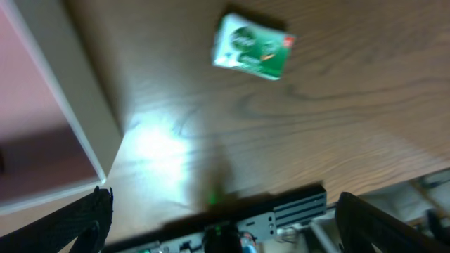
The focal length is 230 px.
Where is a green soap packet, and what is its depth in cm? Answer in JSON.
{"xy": [252, 46], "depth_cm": 26.0}
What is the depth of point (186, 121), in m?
0.316
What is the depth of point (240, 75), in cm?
30.3
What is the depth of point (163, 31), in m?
0.263
